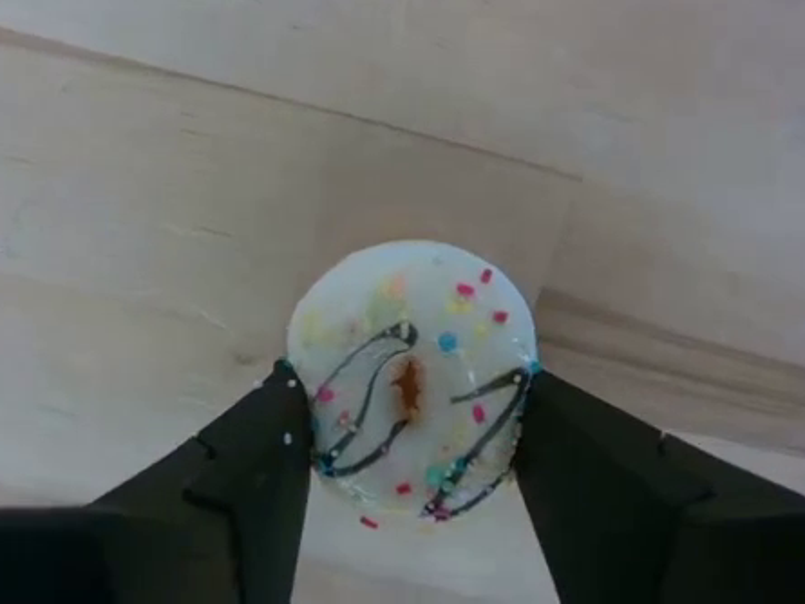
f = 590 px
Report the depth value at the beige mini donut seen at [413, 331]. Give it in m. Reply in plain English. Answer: The beige mini donut seen at [413, 331] appears at a camera distance of 0.090 meters.
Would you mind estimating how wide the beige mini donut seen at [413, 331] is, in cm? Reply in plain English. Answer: A grasp on the beige mini donut seen at [413, 331] requires a jaw opening of about 3.7 centimeters.
